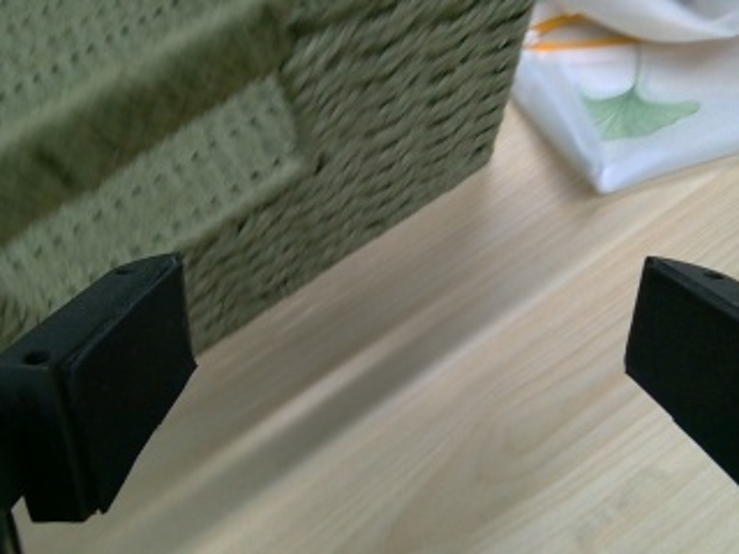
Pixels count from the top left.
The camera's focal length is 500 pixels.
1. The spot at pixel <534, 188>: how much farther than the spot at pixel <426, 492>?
0.045 m
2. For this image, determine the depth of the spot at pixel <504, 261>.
0.205 m
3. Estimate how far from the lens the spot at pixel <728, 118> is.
0.220 m
